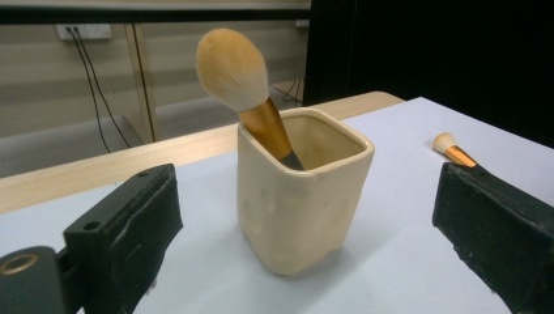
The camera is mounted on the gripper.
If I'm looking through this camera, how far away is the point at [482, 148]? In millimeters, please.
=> 443
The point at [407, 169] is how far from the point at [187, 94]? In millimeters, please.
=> 1304
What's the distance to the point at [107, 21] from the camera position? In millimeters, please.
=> 793
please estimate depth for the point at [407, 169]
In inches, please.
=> 14.9
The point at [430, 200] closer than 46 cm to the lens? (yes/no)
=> Yes
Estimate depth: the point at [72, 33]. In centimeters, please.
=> 103.2
